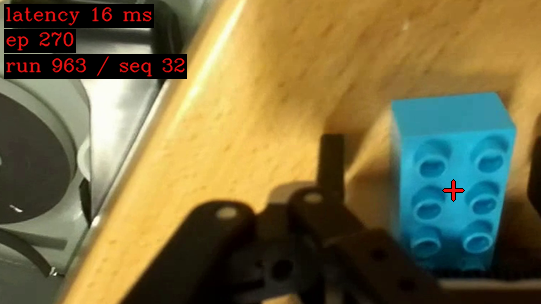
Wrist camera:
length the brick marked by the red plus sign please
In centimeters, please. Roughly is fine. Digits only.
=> 6
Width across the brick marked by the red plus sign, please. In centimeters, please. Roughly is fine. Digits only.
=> 3
